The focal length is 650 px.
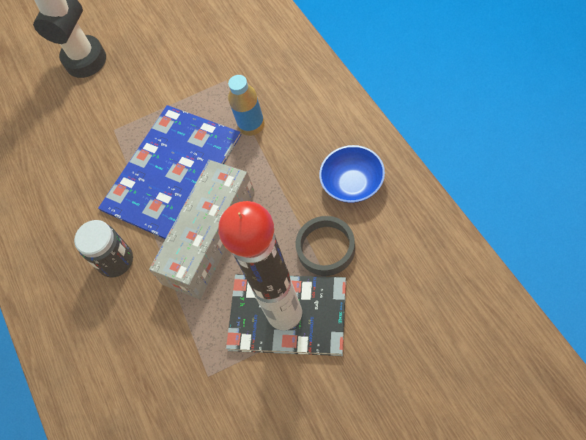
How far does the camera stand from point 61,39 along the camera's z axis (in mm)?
1163

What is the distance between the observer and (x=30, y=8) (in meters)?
1.359

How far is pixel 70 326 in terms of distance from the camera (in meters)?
1.033

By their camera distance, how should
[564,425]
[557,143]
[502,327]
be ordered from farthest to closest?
[557,143] → [502,327] → [564,425]

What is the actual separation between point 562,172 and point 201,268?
1.346m

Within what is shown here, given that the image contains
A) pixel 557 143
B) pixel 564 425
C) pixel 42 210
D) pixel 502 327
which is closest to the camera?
pixel 564 425

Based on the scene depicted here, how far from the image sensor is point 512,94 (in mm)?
2074

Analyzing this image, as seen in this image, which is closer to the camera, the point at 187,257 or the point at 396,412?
the point at 396,412

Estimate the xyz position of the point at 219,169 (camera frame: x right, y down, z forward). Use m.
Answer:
(-0.118, -0.081, 1.045)

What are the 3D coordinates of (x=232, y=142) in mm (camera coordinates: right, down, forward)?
(-105, -134, 1133)

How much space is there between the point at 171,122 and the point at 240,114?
0.505 feet

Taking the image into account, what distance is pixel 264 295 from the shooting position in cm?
83.5

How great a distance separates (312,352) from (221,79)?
1.790ft

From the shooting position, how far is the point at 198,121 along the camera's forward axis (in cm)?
116.3

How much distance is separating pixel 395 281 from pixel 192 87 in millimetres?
528

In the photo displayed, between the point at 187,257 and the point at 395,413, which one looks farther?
the point at 187,257

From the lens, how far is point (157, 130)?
3.827 feet

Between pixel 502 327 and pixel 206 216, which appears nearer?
pixel 502 327

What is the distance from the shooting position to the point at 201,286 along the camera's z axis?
1.010m

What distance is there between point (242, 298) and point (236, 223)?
331 mm

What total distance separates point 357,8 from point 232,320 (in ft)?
5.366

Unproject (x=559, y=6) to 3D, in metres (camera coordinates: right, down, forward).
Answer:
(0.899, -0.717, 2.200)

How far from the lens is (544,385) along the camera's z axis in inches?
35.46
